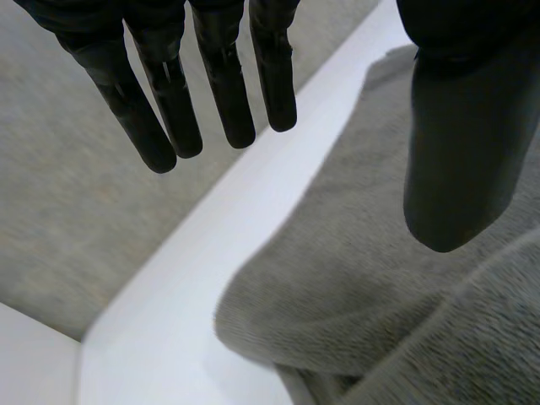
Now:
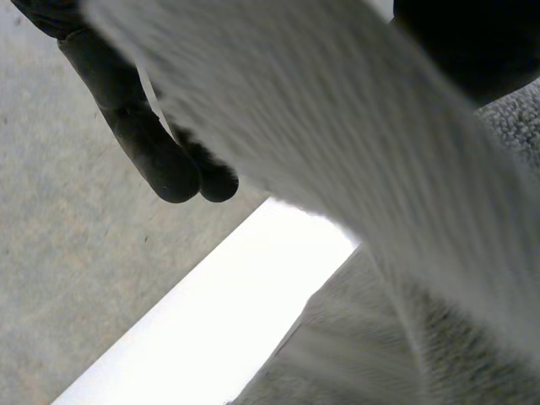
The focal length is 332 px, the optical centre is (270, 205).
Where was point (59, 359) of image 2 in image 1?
[109, 273]
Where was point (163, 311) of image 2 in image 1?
[183, 234]
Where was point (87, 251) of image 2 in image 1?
[114, 189]
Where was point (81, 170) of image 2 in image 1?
[95, 119]
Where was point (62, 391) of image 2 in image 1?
[116, 295]
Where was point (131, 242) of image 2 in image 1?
[149, 178]
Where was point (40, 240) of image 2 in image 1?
[74, 184]
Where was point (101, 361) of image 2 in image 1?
[141, 273]
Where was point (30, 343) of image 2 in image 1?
[85, 263]
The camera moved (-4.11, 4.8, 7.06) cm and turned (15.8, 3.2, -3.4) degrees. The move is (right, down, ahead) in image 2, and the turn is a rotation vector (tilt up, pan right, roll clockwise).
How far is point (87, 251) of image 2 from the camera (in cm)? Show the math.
Same point in image 1: (114, 189)
Lens distortion: small
Corrected for the turn = (114, 189) rotated by (-15.8, -3.2, 3.4) degrees = (85, 272)
Disparity in y = 272 - 251 = 21 px
Pixels from centre = 272 - 205 = 67 px
Depth = (focal length * move down - pixels from centre * move ahead) / disparity = (332 * 4.8 - 67 * 7.06) / 21 = (1593.6 - 473.02) / 21 = 1120.58 / 21 = 53.4 cm
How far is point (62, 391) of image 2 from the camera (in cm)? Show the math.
Same point in image 1: (116, 295)
Lens distortion: small
Corrected for the turn = (116, 295) rotated by (-15.8, -3.2, 3.4) degrees = (63, 397)
Disparity in y = 397 - 391 = 6 px, too small to triangulate
Depth by eye ~ 51.8 cm
